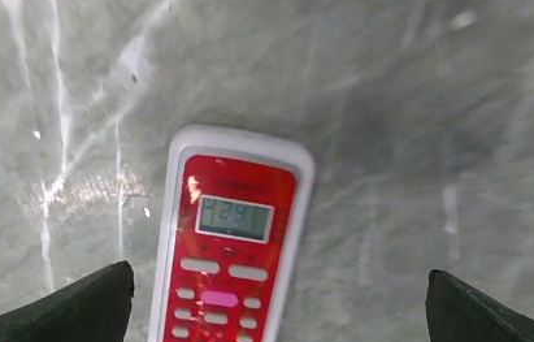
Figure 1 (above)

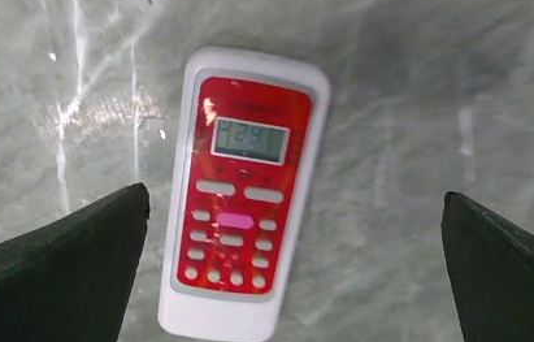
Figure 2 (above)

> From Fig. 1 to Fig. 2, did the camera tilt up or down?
Down
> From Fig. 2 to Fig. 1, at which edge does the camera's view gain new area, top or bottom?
Top
